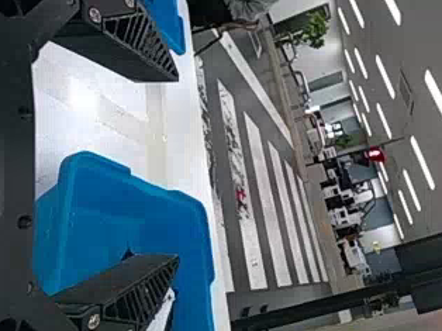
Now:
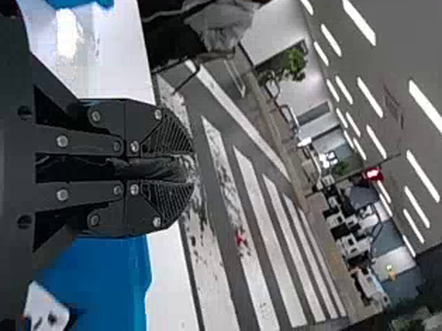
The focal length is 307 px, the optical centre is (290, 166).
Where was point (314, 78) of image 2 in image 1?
[333, 45]
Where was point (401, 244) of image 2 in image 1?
[391, 222]
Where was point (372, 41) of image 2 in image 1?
[397, 20]
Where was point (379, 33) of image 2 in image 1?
[404, 13]
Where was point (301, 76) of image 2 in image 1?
[320, 43]
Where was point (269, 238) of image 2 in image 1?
[266, 201]
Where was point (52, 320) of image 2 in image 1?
[169, 298]
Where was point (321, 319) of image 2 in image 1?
[305, 281]
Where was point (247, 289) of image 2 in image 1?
[242, 248]
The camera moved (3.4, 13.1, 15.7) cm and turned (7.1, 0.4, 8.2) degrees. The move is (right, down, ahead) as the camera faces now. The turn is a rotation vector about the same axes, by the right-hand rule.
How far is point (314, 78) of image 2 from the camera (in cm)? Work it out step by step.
Match in image 1: (333, 45)
Lens distortion: small
With the camera's turn undone = (333, 45) rotated by (-7.1, -0.4, -8.2) degrees = (315, 83)
Parallax in y = 83 - 78 = 5 px, too small to triangulate
Estimated depth ≈ 799.0 cm
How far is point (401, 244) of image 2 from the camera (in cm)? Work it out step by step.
Match in image 1: (391, 222)
Lens distortion: small
With the camera's turn undone = (391, 222) rotated by (-7.1, -0.4, -8.2) degrees = (401, 247)
Parallax in y = 247 - 244 = 3 px, too small to triangulate
Estimated depth ≈ 984.9 cm
